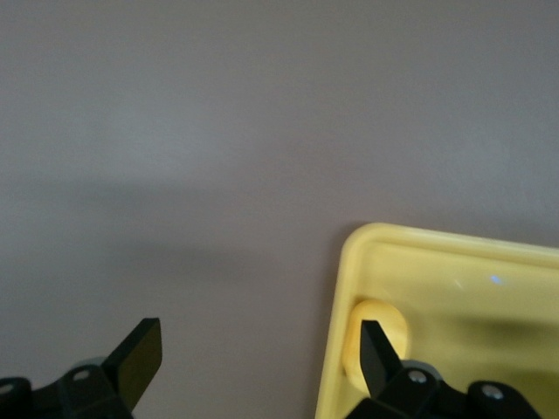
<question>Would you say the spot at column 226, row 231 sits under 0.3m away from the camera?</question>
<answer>Nope</answer>
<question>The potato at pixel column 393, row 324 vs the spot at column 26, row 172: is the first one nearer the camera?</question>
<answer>Yep</answer>
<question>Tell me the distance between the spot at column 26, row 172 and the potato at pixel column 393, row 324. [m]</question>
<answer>0.430m</answer>
